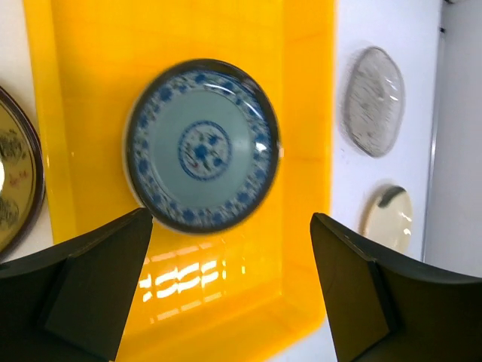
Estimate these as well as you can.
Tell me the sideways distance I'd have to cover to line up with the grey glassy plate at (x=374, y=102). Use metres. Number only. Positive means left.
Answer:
-0.205
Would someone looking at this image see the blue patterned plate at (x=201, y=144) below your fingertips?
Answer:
no
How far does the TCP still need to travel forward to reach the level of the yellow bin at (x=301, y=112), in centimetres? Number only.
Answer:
17.7
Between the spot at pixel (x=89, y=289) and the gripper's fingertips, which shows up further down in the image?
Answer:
the spot at pixel (x=89, y=289)
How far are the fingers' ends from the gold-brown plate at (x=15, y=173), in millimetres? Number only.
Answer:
150
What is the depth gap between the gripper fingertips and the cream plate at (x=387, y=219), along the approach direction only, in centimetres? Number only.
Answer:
19.8
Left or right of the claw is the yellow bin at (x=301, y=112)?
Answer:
right
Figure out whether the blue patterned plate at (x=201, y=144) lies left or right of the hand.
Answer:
left
